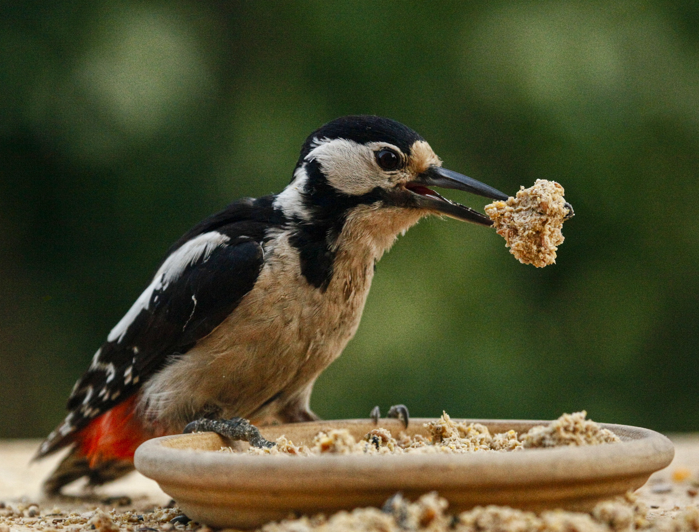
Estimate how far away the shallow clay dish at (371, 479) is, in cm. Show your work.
Edges: (147, 476), (673, 446)
Physical size ~ 12.1 cm
Size in the image = sqrt((673 - 147)**2 + (476 - 446)**2) = 527 px
Focal length ~ 13110 px
Depth = focal length * physical size / size in the image = 13110 * 12.1 / 527 = 301.0 cm
